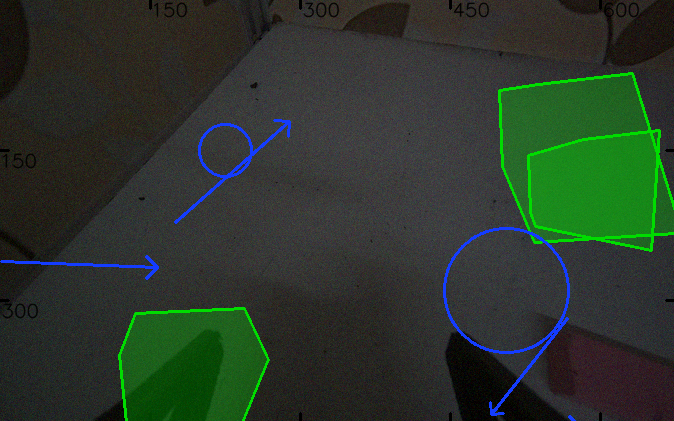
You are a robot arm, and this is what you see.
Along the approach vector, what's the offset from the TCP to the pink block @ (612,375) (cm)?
0.6cm.
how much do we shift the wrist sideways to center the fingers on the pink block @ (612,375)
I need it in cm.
Right: 13.6cm.
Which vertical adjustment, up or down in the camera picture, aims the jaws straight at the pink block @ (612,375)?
Down.
